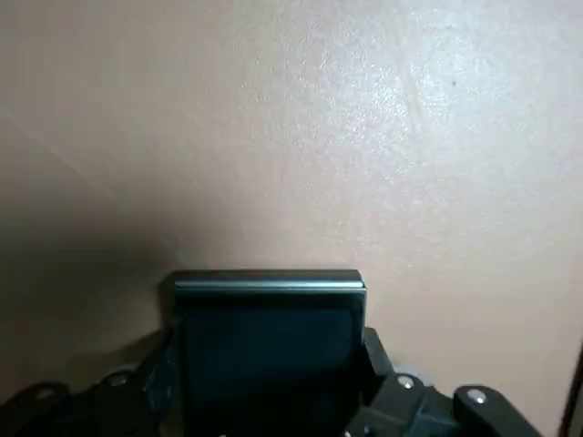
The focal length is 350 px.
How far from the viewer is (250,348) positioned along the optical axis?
0.437ft

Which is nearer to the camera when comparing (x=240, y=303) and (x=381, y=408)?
(x=381, y=408)

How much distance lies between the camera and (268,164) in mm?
129

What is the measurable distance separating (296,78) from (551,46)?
0.088 meters

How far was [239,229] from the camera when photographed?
13.5cm

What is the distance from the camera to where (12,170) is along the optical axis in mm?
131

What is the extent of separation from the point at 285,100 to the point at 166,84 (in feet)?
0.139

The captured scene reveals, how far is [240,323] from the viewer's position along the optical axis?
13.2 centimetres

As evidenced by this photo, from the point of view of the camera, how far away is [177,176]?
5.13 inches

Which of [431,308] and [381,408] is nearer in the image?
[381,408]

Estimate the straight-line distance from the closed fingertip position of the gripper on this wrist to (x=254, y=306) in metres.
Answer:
0.033

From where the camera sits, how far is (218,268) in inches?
5.50

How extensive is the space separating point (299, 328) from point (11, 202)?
0.120m

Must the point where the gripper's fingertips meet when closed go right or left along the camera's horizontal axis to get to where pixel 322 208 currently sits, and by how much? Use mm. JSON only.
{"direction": "right", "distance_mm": 19}

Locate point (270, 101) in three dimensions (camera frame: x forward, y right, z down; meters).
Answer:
(0.124, -0.008, -0.043)

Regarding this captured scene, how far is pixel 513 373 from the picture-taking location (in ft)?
0.482

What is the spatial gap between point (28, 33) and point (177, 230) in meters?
0.084

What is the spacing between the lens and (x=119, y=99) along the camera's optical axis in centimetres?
12.5

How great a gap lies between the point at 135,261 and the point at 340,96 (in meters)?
0.100

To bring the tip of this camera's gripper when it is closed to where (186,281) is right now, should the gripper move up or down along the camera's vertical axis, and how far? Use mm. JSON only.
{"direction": "up", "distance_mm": 29}

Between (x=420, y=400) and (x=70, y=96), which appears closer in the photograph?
(x=420, y=400)

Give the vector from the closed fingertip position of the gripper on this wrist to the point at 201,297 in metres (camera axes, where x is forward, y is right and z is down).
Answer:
(-0.026, -0.025, -0.024)

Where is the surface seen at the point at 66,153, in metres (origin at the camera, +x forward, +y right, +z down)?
(0.129, -0.083, -0.026)

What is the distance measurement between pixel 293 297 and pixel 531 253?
0.306 feet

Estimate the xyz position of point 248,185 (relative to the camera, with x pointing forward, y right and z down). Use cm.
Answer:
(13.1, -1.7, -1.4)
